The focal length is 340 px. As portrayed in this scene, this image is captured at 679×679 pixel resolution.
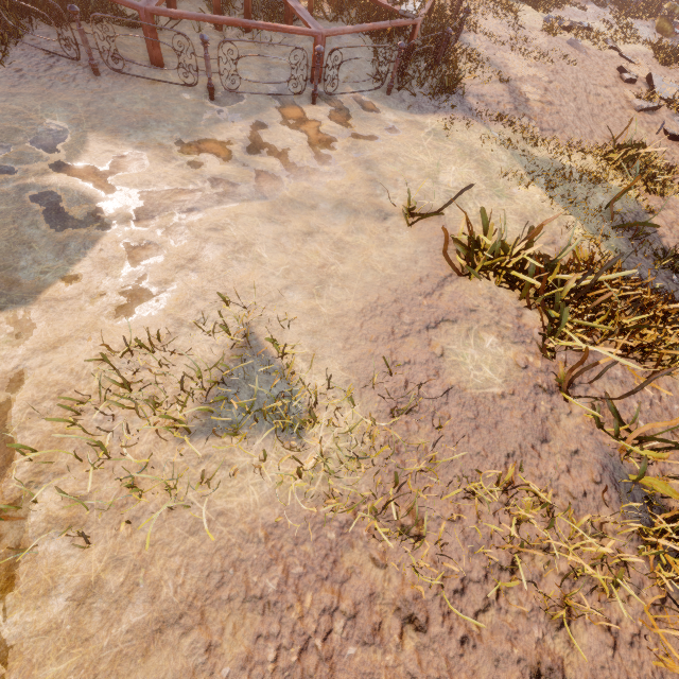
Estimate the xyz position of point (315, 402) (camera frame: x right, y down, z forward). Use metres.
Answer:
(-0.24, 0.63, 3.39)

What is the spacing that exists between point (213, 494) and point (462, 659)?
2.49 meters

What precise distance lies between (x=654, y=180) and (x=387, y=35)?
7428 mm

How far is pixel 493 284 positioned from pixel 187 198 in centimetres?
472

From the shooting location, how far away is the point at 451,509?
132 inches

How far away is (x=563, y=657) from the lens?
9.57 feet

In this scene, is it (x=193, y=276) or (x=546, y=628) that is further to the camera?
(x=193, y=276)

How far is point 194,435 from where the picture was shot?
131 inches

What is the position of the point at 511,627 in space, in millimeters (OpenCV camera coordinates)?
(1502, 2509, 2957)

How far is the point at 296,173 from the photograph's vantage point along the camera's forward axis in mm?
5840

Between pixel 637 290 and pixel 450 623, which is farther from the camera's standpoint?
pixel 637 290

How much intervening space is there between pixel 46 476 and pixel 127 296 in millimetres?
2006

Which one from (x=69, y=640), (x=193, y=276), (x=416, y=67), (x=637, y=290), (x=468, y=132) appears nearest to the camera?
(x=69, y=640)

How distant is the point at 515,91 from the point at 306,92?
5.54m

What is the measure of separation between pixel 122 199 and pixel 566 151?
9.06 meters

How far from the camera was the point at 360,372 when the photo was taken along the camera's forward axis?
156 inches

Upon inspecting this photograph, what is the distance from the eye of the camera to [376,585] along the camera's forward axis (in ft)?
9.70

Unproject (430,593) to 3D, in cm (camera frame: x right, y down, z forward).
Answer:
(80, 223, 298)

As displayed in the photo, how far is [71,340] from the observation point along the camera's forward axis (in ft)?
11.9

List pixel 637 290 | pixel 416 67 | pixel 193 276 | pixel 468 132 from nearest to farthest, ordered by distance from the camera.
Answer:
pixel 193 276
pixel 637 290
pixel 468 132
pixel 416 67

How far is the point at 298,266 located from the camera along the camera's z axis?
4.70 meters

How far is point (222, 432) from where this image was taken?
3381 millimetres
